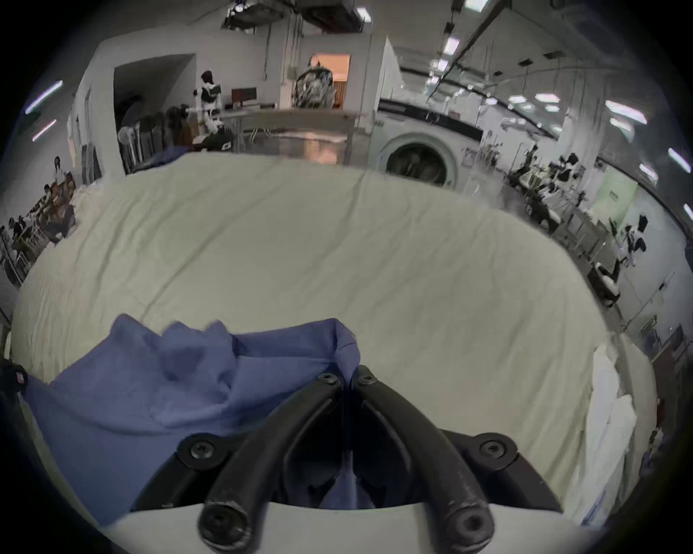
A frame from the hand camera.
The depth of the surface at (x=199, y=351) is 13.9 centimeters.
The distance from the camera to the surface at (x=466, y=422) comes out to 14.9 centimeters.
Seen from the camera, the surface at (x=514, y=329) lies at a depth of 22.8 centimeters.
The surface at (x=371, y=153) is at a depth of 101.2 centimeters.
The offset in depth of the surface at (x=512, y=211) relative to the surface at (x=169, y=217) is 236.4 centimeters.
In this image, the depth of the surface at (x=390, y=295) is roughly 24.7 centimeters.
